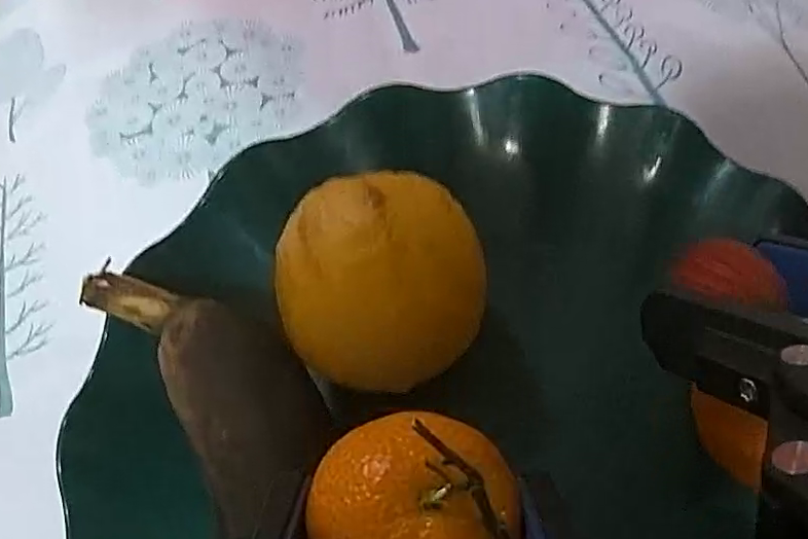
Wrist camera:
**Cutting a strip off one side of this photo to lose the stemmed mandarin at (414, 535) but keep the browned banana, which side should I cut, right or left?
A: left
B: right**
B

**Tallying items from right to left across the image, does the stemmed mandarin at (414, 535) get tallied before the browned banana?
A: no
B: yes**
B

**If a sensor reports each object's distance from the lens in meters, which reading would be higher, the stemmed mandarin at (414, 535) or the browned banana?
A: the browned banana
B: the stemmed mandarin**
A

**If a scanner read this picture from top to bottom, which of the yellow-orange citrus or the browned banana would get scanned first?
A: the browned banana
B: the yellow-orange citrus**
B

